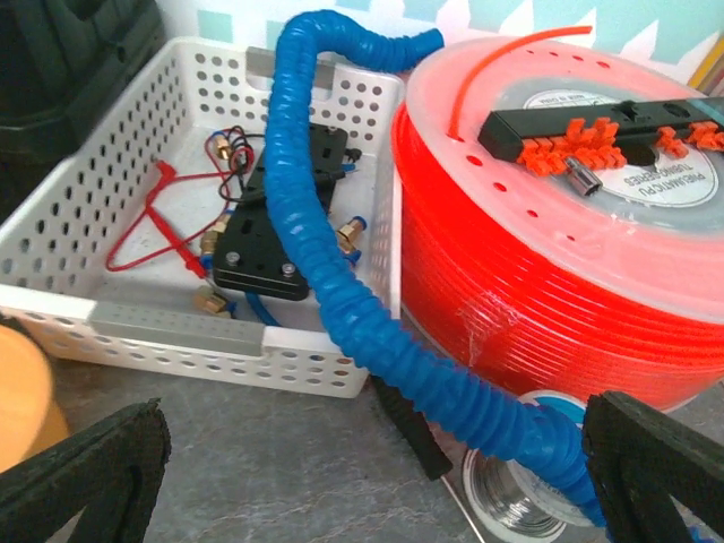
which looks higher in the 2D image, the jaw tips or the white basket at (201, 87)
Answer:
In the 2D image, the white basket at (201, 87) appears higher than the jaw tips.
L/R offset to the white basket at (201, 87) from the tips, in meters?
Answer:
Something like 0.155 meters to the left.
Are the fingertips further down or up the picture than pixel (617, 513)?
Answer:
In the picture, the fingertips appear further up.
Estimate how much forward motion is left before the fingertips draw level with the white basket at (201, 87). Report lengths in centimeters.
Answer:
36.9 centimeters along the approach axis.
